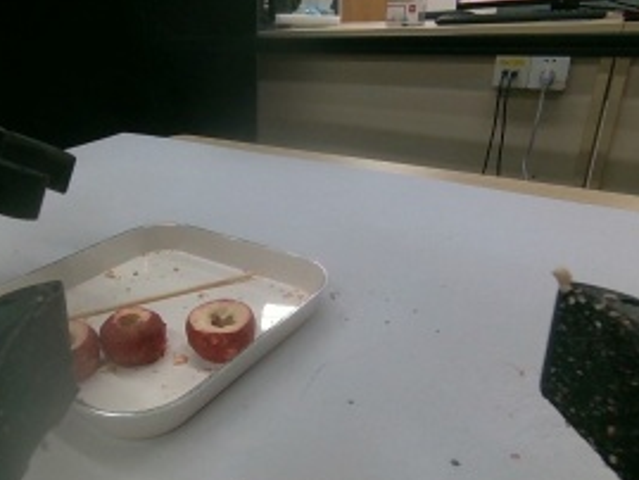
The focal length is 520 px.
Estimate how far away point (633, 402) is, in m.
0.07
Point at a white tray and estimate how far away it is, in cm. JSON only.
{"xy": [160, 260], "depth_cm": 33.8}
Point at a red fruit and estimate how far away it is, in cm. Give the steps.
Position in the image: (222, 319)
Opposite edges: (190, 344), (252, 313)
Apparent size = sqrt((252 - 190)^2 + (344 - 313)^2) = 69 px
True size: about 3.1 cm
Depth = focal length * true size / apparent size = 520 * 3.1 / 69 = 23.4 cm
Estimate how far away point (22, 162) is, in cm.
25.6
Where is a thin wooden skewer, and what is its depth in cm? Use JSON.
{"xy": [236, 279], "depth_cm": 30.6}
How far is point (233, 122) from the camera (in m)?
1.59
